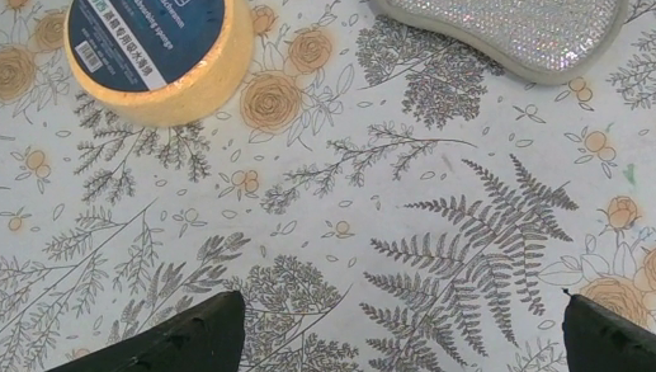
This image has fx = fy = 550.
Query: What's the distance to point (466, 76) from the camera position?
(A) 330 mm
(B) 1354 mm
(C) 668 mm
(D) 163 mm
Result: A
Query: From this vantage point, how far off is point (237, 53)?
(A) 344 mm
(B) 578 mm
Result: A
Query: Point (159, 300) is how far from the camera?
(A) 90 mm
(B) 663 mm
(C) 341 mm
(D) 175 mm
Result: C
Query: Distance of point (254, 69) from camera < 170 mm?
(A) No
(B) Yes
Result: A
